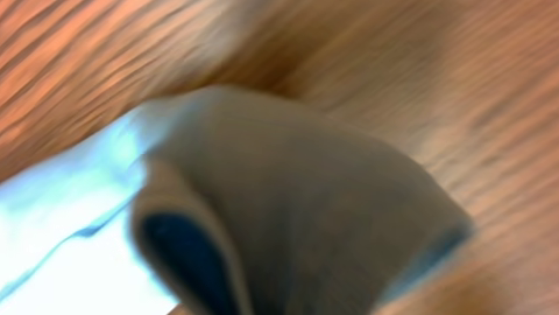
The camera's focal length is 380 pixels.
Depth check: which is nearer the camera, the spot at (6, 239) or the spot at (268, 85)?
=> the spot at (268, 85)
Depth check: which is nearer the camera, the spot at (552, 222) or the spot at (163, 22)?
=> the spot at (163, 22)
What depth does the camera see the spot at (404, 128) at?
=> 158 mm
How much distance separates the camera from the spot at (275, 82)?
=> 152 mm
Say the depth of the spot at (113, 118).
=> 162 mm
